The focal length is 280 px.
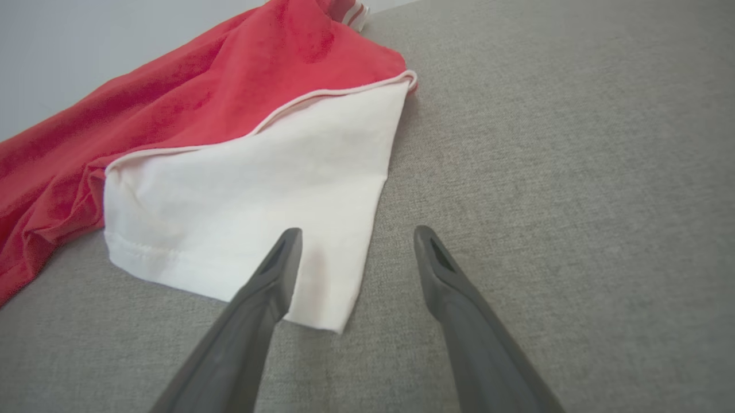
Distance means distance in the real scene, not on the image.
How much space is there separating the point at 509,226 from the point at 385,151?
69 millimetres

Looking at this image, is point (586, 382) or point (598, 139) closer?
point (586, 382)

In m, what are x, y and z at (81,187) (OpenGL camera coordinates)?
(-0.175, 0.025, -0.162)

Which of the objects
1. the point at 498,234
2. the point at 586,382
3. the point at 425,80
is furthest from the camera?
the point at 425,80

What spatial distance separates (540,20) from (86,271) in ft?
1.105

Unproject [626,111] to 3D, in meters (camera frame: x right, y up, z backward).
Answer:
(0.120, 0.055, -0.125)

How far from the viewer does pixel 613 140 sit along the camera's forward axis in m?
0.119

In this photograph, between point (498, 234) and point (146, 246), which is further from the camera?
point (146, 246)

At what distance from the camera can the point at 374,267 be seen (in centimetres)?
11.6

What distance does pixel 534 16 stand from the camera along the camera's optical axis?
196mm

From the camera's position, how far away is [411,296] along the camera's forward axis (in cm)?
10.7

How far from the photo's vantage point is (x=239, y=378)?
62 millimetres

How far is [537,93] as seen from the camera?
0.477 ft

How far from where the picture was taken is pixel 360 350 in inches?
4.01

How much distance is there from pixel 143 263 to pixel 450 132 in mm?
174

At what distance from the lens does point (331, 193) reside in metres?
0.143

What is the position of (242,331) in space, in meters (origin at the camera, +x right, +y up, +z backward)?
(-0.032, -0.025, -0.069)

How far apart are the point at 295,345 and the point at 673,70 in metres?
0.223

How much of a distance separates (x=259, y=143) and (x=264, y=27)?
0.364 feet

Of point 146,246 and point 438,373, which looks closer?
point 438,373

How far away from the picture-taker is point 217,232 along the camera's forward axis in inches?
5.66

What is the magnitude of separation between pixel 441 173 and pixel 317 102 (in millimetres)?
75

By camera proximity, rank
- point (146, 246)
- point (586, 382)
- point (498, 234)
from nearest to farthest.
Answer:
point (586, 382) < point (498, 234) < point (146, 246)
